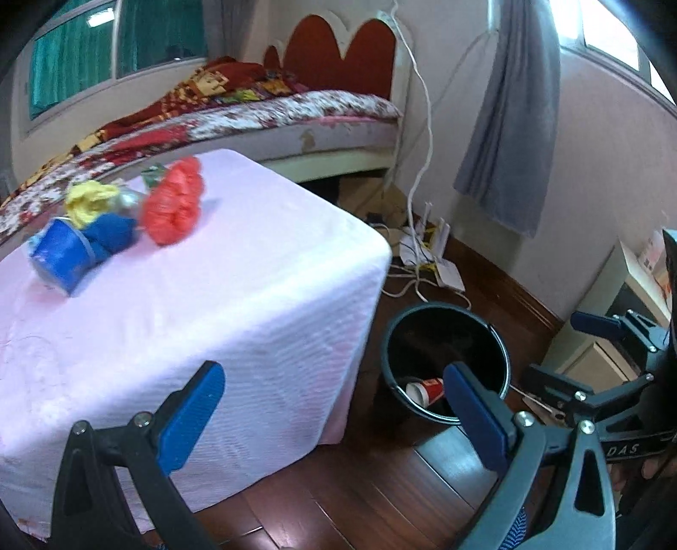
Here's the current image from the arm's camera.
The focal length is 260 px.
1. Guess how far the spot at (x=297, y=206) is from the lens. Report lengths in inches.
Approximately 11.8 inches.
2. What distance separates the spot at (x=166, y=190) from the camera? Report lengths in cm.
21.5 centimeters, roughly.
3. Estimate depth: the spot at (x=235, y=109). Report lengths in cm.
Roughly 63.9 centimeters from the viewpoint.
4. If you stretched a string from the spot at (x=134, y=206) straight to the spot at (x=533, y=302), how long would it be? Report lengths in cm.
About 112.8 centimeters.
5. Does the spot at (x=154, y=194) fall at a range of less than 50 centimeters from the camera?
yes
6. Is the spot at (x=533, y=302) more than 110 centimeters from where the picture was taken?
no
